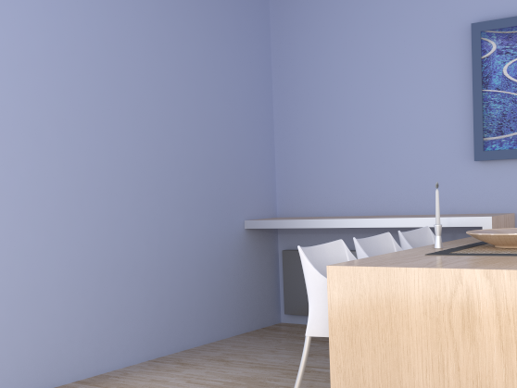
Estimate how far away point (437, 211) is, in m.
4.274
